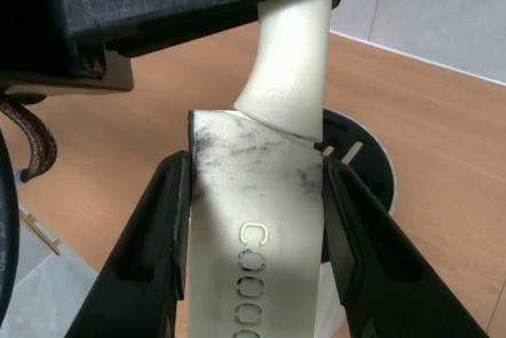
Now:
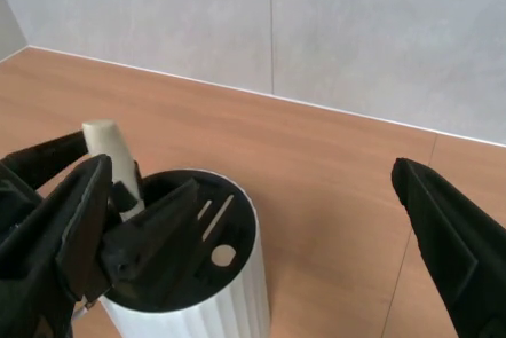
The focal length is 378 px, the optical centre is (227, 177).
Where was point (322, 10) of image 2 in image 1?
out of view
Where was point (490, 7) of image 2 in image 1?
out of view
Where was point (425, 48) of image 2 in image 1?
out of view
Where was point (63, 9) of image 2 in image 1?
out of view
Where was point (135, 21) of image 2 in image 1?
out of view
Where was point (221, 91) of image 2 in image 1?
hidden
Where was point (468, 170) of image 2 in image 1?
out of view
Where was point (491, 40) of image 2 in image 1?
out of view
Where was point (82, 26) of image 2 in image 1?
out of view
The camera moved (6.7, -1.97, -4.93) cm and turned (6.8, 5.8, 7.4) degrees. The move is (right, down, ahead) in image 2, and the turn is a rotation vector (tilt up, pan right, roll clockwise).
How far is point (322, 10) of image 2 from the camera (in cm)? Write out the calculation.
Match in image 1: out of view, so can't triangulate
Depth by eye ≈ 61.6 cm
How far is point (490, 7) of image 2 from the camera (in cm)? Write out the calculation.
Match in image 1: out of view, so can't triangulate
Depth by eye ≈ 50.3 cm
